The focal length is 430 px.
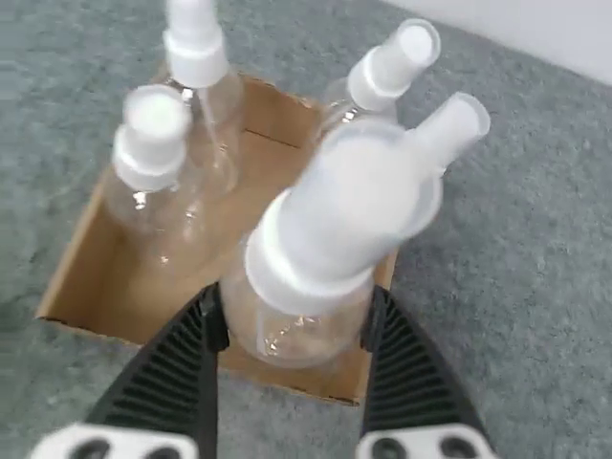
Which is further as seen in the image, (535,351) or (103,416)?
(535,351)

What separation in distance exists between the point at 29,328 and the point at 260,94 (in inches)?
7.69

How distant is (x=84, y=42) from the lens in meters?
0.327

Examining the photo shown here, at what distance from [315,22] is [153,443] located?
36.0 cm

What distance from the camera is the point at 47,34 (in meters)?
0.324

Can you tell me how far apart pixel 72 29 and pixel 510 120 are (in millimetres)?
346

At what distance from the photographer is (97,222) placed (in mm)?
241

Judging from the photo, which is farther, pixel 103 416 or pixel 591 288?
pixel 591 288

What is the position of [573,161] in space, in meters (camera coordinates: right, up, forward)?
(0.201, 0.054, 0.336)

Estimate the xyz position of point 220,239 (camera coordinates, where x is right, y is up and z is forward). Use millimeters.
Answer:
(-62, -6, 287)

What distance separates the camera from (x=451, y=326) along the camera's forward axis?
0.275m

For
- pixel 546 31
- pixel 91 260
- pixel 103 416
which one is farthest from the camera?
pixel 546 31

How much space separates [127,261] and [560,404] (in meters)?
0.285

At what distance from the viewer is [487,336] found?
27.7 centimetres

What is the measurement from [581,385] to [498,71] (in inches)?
9.73

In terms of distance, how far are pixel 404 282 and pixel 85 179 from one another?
0.220 metres

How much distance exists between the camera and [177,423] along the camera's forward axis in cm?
8.4

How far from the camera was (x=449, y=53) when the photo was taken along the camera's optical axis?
1.200ft

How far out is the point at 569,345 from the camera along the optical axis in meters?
0.283

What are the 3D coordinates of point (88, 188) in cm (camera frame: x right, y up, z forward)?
(-14.8, 2.7, 28.4)

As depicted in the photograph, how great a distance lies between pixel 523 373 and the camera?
0.894ft

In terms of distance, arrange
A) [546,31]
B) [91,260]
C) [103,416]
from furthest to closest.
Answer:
[546,31]
[91,260]
[103,416]

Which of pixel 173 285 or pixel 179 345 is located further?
pixel 173 285
